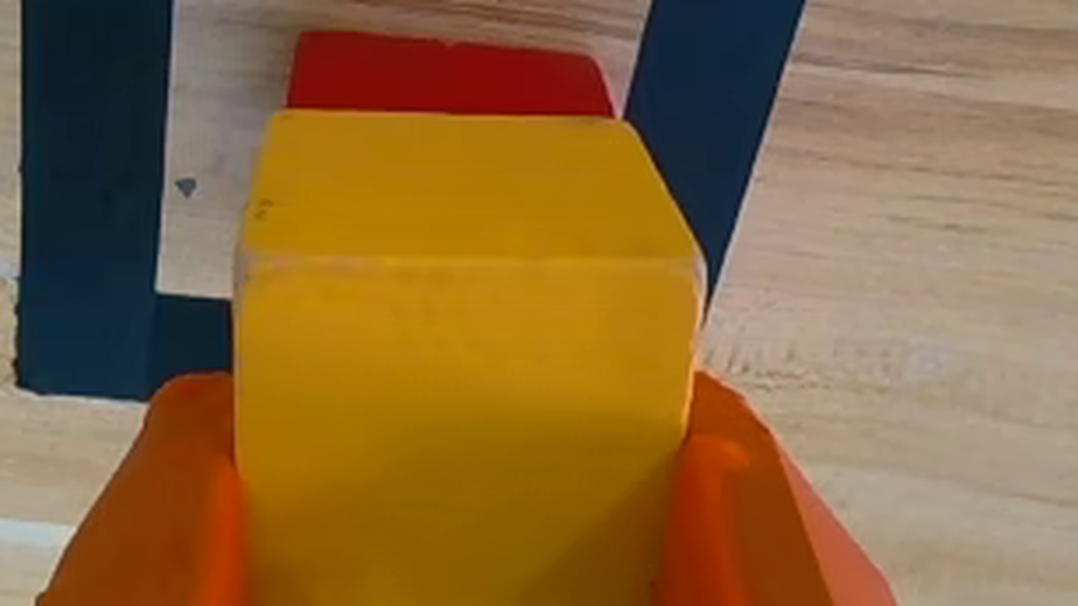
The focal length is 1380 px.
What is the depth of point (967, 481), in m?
0.22
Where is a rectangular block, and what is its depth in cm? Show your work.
Location: (467, 292)
Opposite edges: (237, 374), (688, 388)
Size in pixels = sqrt((688 - 237)^2 + (388 - 374)^2) = 451 px
Physical size ≈ 4.0 cm
Depth = focal length * physical size / size in pixels = 1380 * 4.0 / 451 = 12.2 cm
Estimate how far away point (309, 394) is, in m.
0.12
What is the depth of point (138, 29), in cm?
18.2
